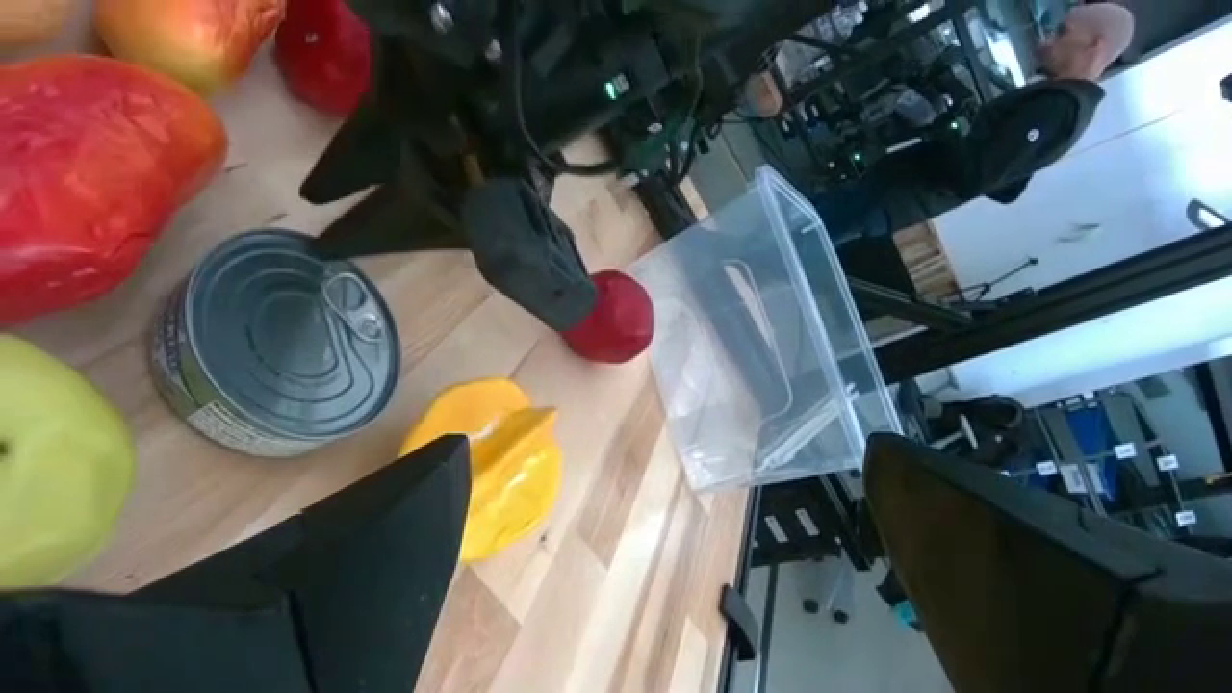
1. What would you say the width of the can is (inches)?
3.1 in
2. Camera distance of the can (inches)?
8.9 in
